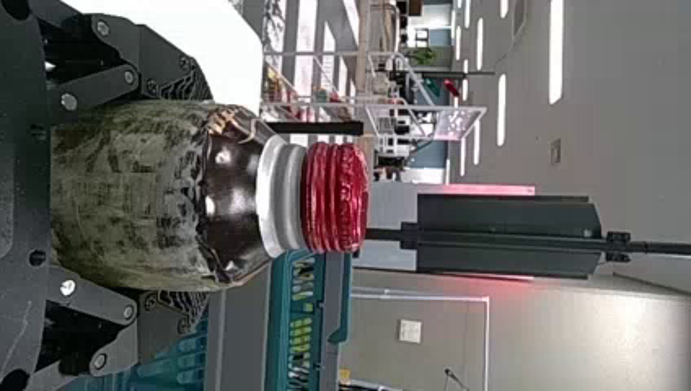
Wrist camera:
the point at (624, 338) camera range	6.4 feet
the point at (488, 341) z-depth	6.4 feet
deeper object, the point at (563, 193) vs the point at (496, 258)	The point at (563, 193)
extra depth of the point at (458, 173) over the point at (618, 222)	15.0 feet
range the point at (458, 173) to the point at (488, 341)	18.7 feet
